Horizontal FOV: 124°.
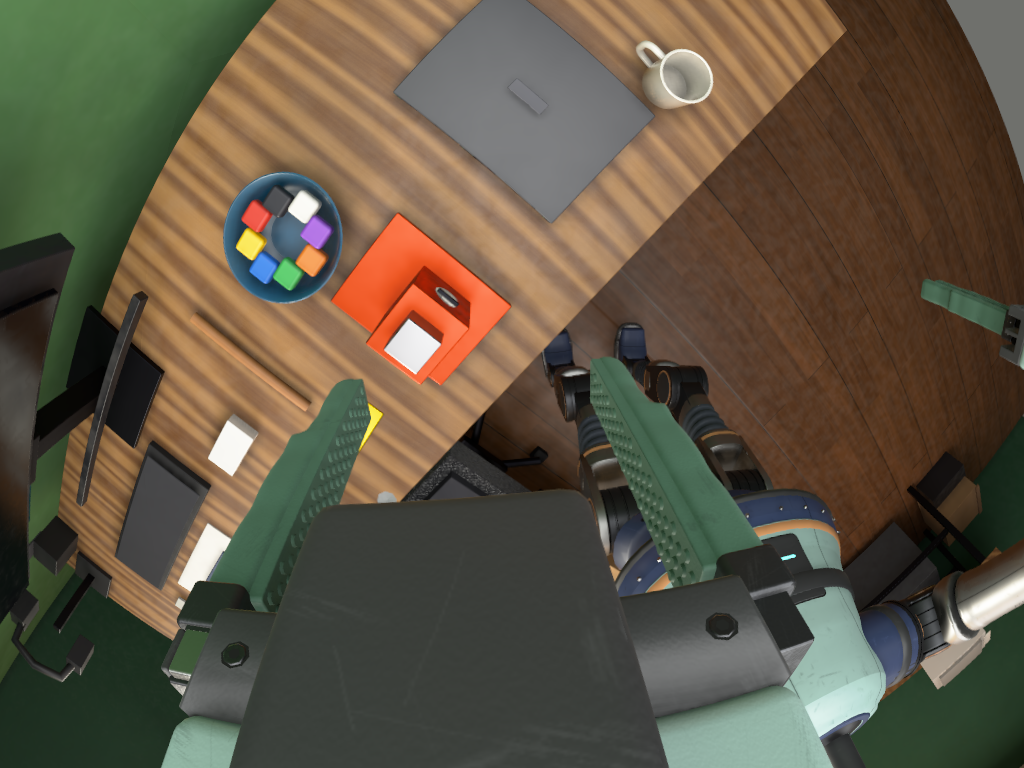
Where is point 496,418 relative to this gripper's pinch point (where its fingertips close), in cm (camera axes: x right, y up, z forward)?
(-4.3, -12.0, 149.9)

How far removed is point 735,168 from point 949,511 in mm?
2406

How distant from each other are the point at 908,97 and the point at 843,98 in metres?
0.427

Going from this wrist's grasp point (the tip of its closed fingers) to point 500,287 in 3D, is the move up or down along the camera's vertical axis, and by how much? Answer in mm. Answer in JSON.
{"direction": "up", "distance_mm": 148}

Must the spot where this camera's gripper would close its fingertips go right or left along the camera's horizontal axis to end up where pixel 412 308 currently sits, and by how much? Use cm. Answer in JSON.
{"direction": "left", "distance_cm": 10.8}

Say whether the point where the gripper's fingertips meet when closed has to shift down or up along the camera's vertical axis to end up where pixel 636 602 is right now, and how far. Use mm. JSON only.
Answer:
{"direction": "down", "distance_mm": 28}

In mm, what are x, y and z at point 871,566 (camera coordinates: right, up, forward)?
(2105, -1069, 2064)

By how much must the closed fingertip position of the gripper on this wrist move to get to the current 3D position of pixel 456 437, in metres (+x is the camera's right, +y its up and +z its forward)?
(-0.083, -0.090, 0.638)

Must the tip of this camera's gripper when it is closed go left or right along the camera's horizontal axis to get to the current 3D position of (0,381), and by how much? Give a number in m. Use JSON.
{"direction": "left", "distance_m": 0.537}

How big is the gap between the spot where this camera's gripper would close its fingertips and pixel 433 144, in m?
0.571

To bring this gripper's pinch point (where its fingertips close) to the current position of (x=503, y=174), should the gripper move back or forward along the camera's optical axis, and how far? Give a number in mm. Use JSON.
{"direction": "forward", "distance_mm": 449}

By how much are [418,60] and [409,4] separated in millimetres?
96

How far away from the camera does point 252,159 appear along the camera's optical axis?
591 millimetres

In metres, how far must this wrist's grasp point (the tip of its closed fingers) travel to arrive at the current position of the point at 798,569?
0.537

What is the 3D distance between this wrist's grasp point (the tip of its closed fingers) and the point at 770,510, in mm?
557

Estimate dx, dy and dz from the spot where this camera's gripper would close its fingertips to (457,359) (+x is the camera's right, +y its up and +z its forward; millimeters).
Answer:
(-72, 40, 560)

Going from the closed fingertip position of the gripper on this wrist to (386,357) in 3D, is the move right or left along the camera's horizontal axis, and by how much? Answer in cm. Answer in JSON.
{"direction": "left", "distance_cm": 14.6}

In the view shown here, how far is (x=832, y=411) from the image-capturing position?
5.836 ft

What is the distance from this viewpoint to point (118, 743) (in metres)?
1.202

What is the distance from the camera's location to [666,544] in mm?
94
